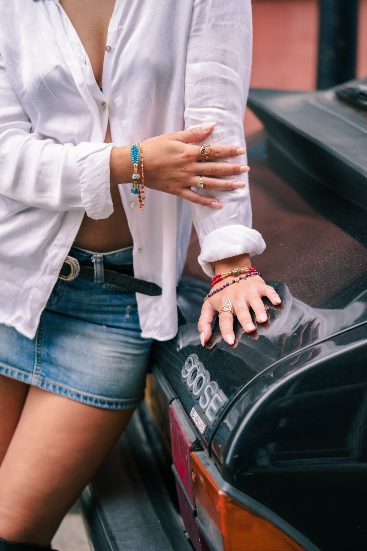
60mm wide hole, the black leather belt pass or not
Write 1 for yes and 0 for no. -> 1
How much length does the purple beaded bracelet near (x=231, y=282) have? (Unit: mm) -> Around 87mm long.
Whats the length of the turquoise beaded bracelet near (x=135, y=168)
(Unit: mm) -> That's around 71mm.
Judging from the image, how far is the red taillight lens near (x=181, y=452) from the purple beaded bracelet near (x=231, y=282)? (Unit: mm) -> I get 245mm.
